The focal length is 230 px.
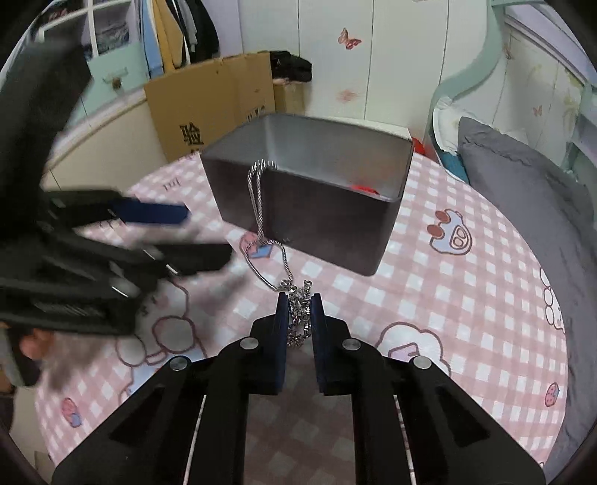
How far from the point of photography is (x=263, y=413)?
0.101 m

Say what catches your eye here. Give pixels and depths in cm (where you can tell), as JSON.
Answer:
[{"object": "silver chain", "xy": [258, 200]}, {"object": "grey box", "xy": [328, 220], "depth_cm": 13.6}]

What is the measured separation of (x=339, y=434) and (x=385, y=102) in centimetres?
140.1

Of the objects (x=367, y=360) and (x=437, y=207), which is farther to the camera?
(x=437, y=207)

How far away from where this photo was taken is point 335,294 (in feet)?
0.486

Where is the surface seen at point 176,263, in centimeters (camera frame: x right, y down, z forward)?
(-5.2, 0.8, 9.0)

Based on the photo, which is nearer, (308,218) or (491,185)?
(308,218)

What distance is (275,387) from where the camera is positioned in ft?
0.212

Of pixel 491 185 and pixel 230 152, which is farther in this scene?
pixel 491 185

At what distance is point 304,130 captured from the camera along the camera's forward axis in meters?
0.197

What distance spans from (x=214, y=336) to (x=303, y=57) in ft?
4.563

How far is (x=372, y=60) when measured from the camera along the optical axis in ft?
2.925

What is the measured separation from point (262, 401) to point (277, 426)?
0.055 ft

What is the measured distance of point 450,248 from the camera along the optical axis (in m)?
0.167

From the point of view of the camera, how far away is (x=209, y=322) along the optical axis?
138mm

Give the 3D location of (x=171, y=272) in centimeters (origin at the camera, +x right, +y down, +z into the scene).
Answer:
(-5.5, 1.3, 8.9)

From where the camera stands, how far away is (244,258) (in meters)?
0.171

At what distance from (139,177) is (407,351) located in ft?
3.552
